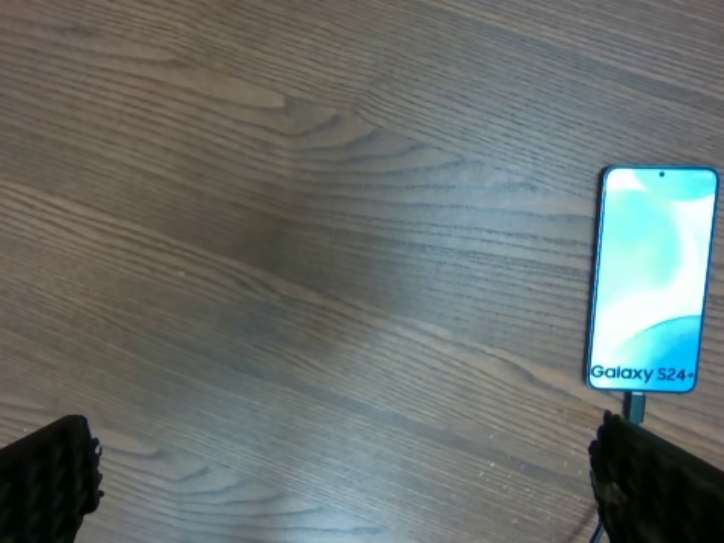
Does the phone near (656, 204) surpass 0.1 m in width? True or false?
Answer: false
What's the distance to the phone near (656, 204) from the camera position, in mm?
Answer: 330 mm
